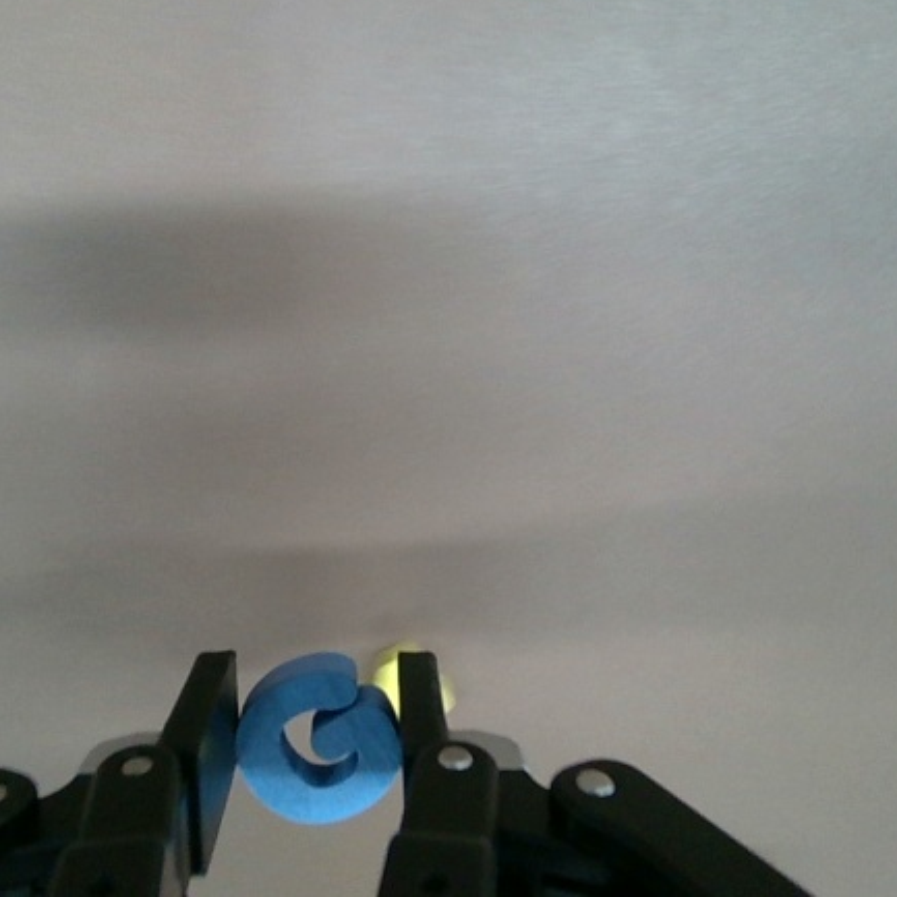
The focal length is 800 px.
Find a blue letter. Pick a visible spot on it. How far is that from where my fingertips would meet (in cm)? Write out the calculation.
Where the fingertips would meet: pixel (314, 695), depth ≈ 16.4 cm
Blue letter: pixel (315, 738), depth ≈ 15.2 cm
Ahead = object depth − fingertip depth = 15.2 − 16.4 = -1.2 cm
Right of the fingertips ≈ 0.1 cm
Down from the fingertips ≈ 0.4 cm
Distance = √(ahead² + right² + down²) = √((-1.2)² + 0.1² + 0.4²) = 1.3 cm
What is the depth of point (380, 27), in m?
0.181
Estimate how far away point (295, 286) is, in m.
0.196
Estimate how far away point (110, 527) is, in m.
0.214
